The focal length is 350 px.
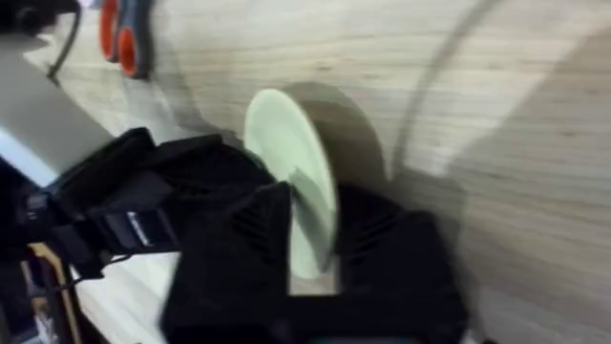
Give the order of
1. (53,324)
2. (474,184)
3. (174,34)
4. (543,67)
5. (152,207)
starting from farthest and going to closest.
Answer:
(53,324) → (174,34) → (152,207) → (474,184) → (543,67)

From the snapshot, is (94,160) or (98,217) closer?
(98,217)

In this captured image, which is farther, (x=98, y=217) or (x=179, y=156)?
(x=179, y=156)

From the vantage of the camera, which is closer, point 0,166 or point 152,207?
point 152,207

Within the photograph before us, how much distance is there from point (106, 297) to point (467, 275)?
0.63m

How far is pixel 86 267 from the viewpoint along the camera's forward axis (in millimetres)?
211

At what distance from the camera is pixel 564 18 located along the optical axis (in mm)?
129

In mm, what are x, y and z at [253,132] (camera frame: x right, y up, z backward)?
(-38, 23, -234)

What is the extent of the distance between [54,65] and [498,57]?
55.1 centimetres

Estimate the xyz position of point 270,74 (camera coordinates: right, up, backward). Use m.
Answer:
(-0.026, 0.061, -0.229)

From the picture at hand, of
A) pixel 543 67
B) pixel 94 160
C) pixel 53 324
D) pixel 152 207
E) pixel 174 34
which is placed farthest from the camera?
pixel 53 324

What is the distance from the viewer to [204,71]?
0.893ft

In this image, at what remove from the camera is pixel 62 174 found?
212mm

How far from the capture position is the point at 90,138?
0.783 ft

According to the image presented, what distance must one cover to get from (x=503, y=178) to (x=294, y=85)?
128 mm

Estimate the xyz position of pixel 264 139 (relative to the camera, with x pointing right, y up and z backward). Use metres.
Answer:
(-0.029, 0.017, -0.226)

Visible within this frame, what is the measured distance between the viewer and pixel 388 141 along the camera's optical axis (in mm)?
187

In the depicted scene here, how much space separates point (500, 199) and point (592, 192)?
33 mm

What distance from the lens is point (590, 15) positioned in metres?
0.12

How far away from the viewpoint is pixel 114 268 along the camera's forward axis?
533mm

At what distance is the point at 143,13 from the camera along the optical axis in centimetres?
30.2

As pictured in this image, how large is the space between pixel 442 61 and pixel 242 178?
132 millimetres

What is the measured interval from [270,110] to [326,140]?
0.127ft
